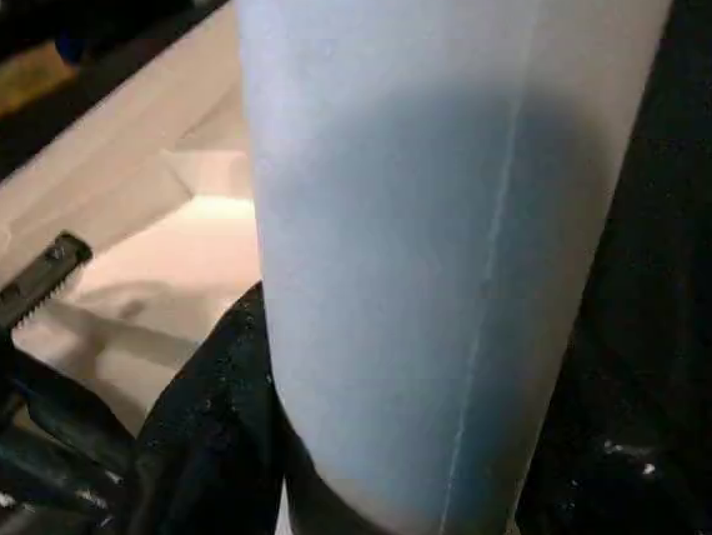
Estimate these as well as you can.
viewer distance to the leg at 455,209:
4.6 cm
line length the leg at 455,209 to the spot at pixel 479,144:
0.6 cm
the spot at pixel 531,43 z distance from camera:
3.9 cm
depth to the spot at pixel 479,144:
4.3 cm
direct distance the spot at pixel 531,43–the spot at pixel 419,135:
1.1 cm
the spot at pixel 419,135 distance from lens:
4.3 cm
